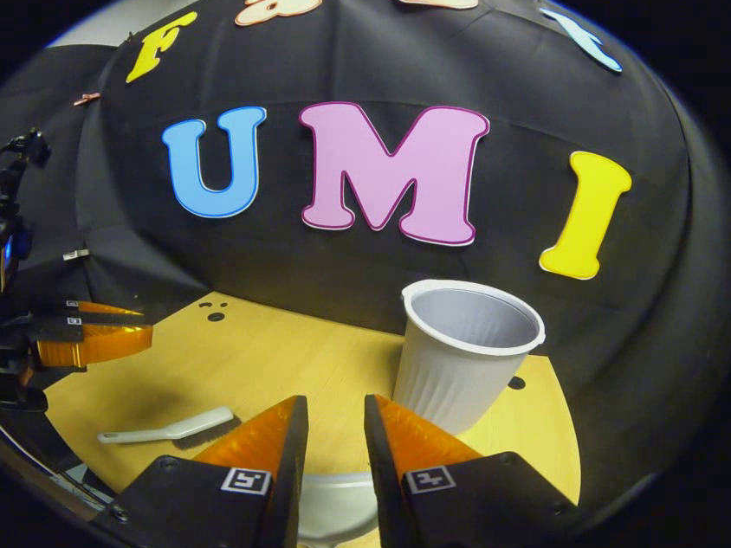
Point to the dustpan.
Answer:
[333, 506]

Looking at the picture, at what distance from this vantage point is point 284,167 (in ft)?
1.68

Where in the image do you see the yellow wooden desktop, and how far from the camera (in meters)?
(264, 361), 0.552 meters

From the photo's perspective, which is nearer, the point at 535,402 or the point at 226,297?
the point at 535,402

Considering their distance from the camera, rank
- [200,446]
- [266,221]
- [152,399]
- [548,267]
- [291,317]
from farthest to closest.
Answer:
1. [291,317]
2. [266,221]
3. [548,267]
4. [152,399]
5. [200,446]

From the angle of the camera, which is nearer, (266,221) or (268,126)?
(268,126)

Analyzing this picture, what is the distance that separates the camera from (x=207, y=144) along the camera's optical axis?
49.5cm

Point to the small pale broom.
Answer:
(169,429)

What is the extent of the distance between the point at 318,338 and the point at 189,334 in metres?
0.34

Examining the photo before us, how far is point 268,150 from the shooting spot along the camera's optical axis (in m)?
0.49

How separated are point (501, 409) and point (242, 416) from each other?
47.9cm

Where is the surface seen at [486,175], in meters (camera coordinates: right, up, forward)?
(0.226, 0.204, 0.448)

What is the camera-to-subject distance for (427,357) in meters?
0.34

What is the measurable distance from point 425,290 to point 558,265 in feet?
1.08

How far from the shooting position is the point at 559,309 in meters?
0.55

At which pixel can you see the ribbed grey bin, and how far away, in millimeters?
[463, 355], 304 millimeters

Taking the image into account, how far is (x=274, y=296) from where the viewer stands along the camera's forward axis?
741 mm

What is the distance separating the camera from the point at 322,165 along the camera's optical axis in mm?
494

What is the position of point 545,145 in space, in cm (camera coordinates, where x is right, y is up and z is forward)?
(34.2, 27.0, 38.3)

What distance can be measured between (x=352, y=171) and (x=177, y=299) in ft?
2.39

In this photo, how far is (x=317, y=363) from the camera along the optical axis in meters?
0.57
